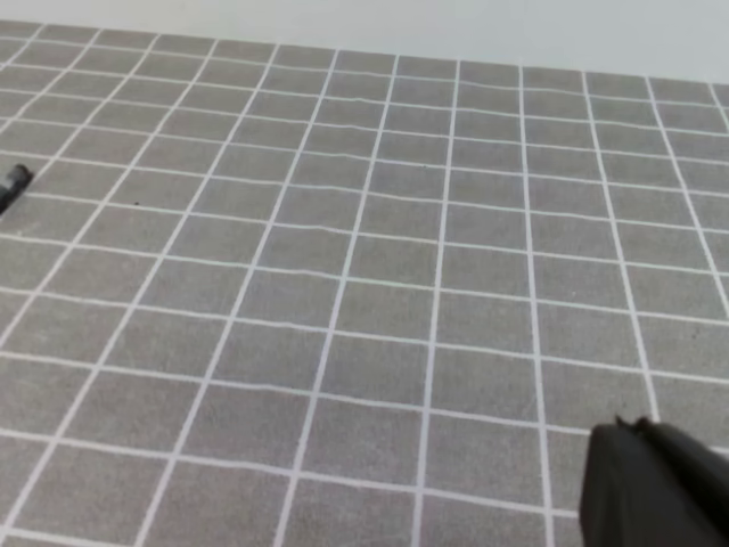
**Question:** What's the range from the camera to the spot at pixel 595,411? Tell me briefly.
**Answer:** 29.3cm or so.

**Question:** The spot at pixel 594,140 is it farther from camera than the spot at pixel 199,365? (yes/no)
**Answer:** yes

**Question:** Which is nearest the camera out of the spot at pixel 393,373 and the spot at pixel 686,218? Tell me briefly.
**Answer:** The spot at pixel 393,373, by the look of it.

**Question:** How much distance separates the camera from the spot at pixel 435,385? Tell me briefly.
**Answer:** 29.5cm.

**Question:** Estimate the true distance between the spot at pixel 686,218 and the spot at pixel 393,373. Tell me briefly.
**Answer:** Just about 21.5cm.

**Question:** Estimate depth: the spot at pixel 316,437. Answer in a sentence.
**Answer:** It's roughly 27.3cm from the lens.

**Question:** How far apart, point to point, are the spot at pixel 199,365 and the spot at pixel 316,437? Answer in a sentence.
**Answer:** It comes to 6.0cm.

